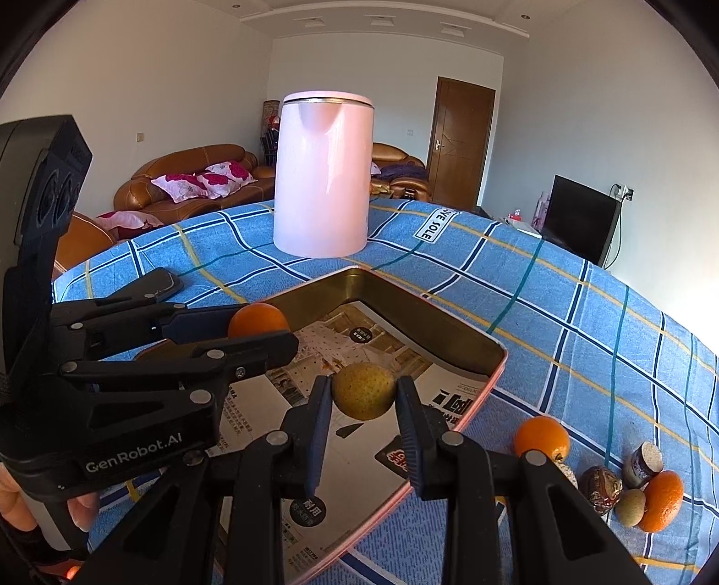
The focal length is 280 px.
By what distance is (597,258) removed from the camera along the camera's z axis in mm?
1109

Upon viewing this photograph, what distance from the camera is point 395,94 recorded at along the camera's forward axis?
3.337m

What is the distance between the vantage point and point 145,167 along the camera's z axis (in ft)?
5.928

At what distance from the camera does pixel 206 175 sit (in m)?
2.151

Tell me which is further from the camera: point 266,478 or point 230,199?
point 230,199

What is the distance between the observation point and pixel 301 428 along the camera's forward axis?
0.269 feet

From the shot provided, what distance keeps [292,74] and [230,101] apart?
116.4 cm

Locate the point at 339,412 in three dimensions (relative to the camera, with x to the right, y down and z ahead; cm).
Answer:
(-1.3, 7.6, 16.8)

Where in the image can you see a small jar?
(641, 463)

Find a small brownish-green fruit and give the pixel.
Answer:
(630, 506)

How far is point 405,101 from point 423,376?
4.316 m

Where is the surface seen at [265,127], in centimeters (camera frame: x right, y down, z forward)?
(-138.6, -245.7, 349.3)

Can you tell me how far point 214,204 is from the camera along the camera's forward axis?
1909 millimetres

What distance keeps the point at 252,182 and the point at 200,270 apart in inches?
109.56

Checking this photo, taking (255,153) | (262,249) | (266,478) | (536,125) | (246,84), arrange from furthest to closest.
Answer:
(255,153)
(246,84)
(536,125)
(262,249)
(266,478)

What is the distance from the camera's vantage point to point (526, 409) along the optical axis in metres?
0.174

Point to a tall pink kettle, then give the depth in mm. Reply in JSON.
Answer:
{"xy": [323, 175], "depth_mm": 317}

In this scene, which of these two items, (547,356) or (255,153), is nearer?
(547,356)

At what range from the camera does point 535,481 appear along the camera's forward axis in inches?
1.99

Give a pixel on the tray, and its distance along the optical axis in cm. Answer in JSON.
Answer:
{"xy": [427, 316], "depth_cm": 21.2}

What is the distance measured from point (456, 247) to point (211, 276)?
0.324 metres
